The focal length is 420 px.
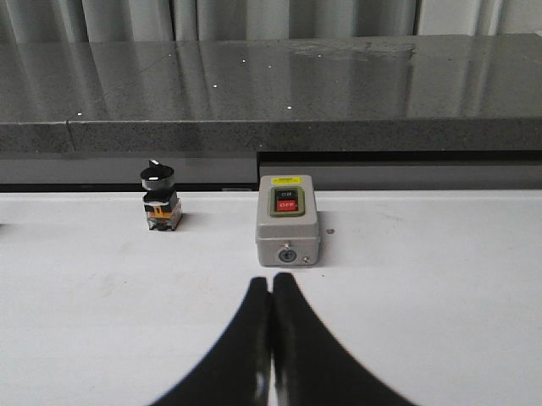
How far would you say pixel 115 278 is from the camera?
1.283 feet

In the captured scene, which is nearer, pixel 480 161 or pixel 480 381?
pixel 480 381

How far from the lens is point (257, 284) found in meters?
0.107

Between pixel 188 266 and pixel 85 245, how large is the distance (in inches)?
4.72

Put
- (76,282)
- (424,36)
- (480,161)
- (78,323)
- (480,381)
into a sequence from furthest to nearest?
(424,36) > (480,161) > (76,282) > (78,323) > (480,381)

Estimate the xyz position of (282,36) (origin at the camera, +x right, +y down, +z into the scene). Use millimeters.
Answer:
(36, -400, 1069)

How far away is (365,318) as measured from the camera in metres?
0.337

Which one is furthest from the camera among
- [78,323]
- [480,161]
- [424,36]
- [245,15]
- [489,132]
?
[245,15]

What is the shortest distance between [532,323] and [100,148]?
0.472m

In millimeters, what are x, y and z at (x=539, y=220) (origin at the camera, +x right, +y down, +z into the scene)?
(295, 30, 457)

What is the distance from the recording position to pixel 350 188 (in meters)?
0.531

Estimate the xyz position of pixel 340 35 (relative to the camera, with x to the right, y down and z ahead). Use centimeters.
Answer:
(18.5, -40.6, 108.1)

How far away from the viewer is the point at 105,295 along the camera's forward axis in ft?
1.219

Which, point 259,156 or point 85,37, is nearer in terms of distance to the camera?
point 259,156

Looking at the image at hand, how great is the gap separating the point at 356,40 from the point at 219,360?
1.000 meters

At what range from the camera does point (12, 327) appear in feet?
1.116

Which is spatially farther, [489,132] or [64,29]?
[64,29]

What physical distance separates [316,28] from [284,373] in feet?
3.689

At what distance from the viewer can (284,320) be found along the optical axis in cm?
8.7

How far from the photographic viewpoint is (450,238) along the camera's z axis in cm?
42.9

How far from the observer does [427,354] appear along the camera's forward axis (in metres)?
0.304

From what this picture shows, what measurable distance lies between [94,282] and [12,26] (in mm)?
985

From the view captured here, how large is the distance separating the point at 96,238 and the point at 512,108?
0.494m
